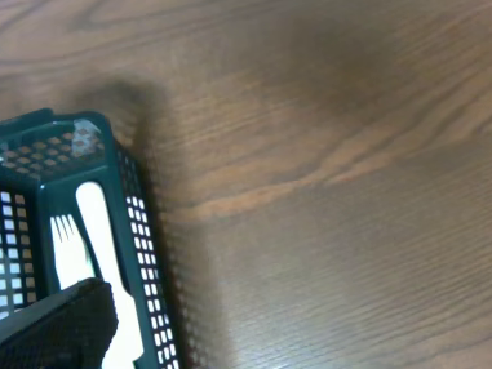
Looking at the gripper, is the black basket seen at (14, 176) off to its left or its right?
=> left
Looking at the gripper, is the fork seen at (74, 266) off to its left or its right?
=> left
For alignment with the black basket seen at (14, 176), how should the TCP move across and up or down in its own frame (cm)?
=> left by 25.1, down by 8.6
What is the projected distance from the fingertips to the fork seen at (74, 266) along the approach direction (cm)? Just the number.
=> 21.9
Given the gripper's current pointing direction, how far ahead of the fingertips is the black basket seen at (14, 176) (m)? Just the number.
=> 0.244
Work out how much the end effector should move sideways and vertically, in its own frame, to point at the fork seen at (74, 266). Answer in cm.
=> left by 20.4, down by 16.1
